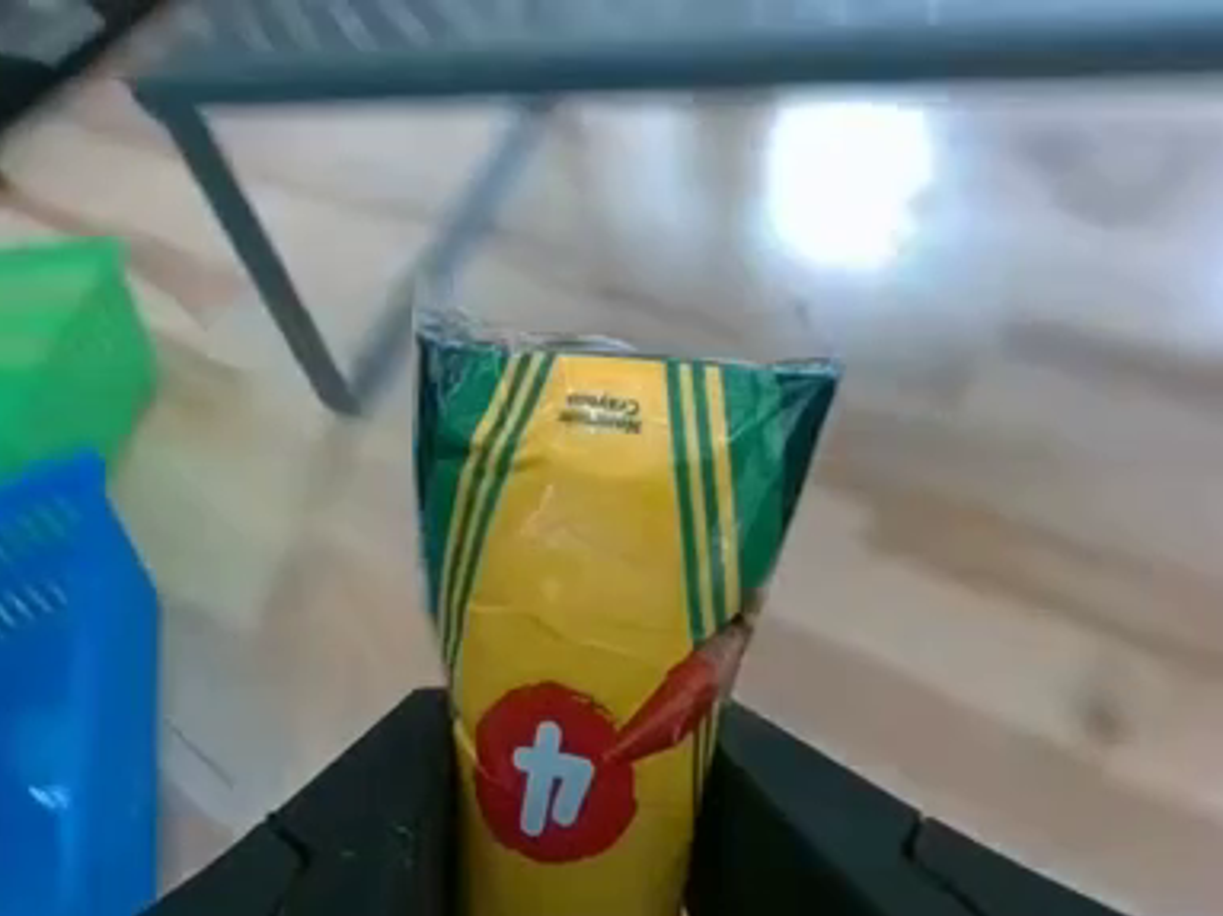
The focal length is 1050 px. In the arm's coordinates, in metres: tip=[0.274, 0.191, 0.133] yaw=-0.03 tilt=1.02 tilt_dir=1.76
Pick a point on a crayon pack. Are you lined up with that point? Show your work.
Crayon pack: pixel (605, 668)
Spot straight below the gripper: (581, 745)
Gap right in the picture ≈ 0.009 m
Gap up in the picture ≈ -0.009 m, after correcting for the viewing angle (in raw pixels, the point is above the landing spot)
Picture right, in the arm's axes = (cos(yaw), sin(yaw)) = (cos(-0.03), sin(-0.03)) = (1.000, -0.030)
Picture up, in the arm's axes = (-sin(yaw), cos(yaw)) = (0.030, 1.000)
Move = gap right × picture right + gap up × picture up = 0.009 × (1.000, -0.030) + (-0.009) × (0.030, 1.000) = (0.009, -0.009) m
Target = tip + move = (0.274, 0.191) + (0.009, -0.009) = (0.283, 0.182) m
Length of the move = √(0.009² + (-0.009)²) = 0.013 m
Lined up (within 0.02 m)? 0.013 < 0.02, so yes
